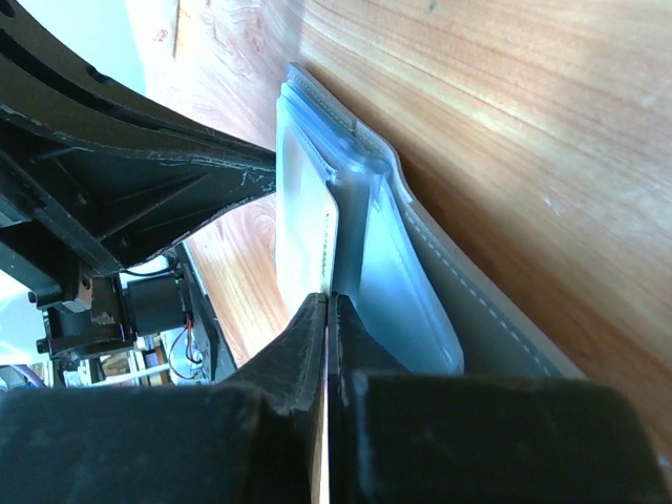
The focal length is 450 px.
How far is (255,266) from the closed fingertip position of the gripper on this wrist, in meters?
0.142

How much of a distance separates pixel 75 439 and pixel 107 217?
15.9cm

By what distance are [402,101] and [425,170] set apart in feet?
0.069

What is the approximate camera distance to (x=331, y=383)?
78 millimetres

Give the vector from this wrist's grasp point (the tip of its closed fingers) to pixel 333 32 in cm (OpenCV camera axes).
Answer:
(0.8, -9.2, 0.2)

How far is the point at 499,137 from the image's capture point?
0.325 ft

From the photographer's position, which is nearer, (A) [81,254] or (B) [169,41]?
(A) [81,254]

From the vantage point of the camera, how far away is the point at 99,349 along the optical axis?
429mm

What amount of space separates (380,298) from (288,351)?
3.9 centimetres

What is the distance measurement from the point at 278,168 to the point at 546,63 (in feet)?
0.360

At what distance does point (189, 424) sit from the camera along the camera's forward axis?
3.2cm

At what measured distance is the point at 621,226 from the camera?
79mm

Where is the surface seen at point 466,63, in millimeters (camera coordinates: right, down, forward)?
(30, -43, 103)

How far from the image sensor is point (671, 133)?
0.230ft

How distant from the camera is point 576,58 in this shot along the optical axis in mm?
81

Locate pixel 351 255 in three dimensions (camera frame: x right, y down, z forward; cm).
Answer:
(0.4, 0.1, 13.1)

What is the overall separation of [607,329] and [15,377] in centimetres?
105.9

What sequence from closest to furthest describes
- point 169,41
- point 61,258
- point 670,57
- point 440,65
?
point 670,57, point 440,65, point 61,258, point 169,41

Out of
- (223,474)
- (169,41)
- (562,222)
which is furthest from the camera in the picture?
(169,41)

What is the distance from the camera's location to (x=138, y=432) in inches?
1.24

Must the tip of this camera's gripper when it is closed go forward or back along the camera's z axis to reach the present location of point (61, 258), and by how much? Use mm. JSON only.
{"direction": "forward", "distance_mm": 21}

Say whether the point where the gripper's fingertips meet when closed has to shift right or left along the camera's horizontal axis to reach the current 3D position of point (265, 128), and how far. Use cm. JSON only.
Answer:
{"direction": "left", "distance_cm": 2.6}

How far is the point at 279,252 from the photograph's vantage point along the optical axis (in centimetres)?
19.2

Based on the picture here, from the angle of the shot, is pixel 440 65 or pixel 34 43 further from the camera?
pixel 34 43

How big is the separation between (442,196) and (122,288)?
0.437m

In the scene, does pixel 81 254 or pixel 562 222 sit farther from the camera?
pixel 81 254

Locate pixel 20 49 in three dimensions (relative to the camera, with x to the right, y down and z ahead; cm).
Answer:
(-9.6, -6.1, 13.3)
